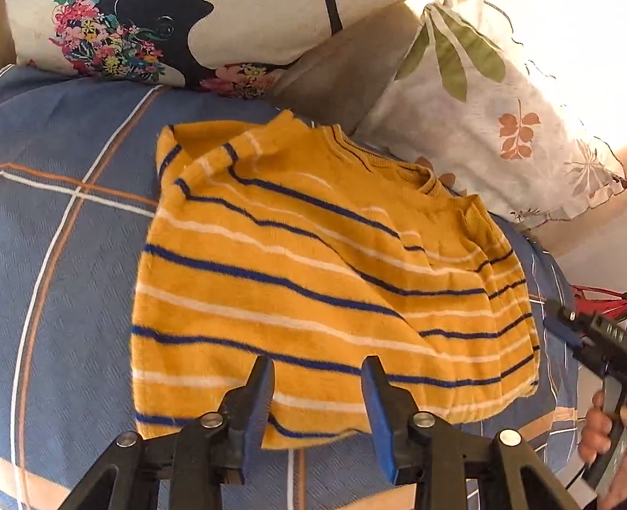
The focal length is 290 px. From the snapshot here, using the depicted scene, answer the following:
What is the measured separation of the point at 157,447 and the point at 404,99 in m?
0.36

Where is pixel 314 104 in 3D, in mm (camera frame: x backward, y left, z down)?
(-351, 0, -201)

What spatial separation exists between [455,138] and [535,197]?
0.658 ft

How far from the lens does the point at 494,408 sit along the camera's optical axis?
19.6 centimetres

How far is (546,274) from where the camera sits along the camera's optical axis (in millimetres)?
465

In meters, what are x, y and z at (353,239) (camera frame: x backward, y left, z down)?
(-0.217, -0.030, -0.012)

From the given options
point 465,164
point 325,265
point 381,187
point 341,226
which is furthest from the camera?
point 465,164

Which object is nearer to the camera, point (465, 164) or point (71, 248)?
point (71, 248)

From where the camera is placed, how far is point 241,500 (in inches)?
4.81

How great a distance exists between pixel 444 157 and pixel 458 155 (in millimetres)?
20

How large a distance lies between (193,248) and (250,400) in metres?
0.10

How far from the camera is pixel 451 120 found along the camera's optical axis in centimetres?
29.0

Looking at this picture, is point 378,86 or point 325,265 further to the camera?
point 378,86

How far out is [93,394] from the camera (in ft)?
0.38

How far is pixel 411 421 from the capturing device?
0.07 metres

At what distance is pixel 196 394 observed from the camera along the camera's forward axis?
12.2 centimetres

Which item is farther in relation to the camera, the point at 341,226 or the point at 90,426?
the point at 341,226

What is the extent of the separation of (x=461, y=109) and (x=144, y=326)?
13.86 inches

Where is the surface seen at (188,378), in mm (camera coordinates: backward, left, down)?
(-125, 62, 59)

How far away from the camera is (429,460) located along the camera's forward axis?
55mm

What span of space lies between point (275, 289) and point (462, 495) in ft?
0.46

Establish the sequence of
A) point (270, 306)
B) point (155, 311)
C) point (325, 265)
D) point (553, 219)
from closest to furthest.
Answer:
1. point (155, 311)
2. point (270, 306)
3. point (325, 265)
4. point (553, 219)

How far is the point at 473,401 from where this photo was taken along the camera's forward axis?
0.619ft
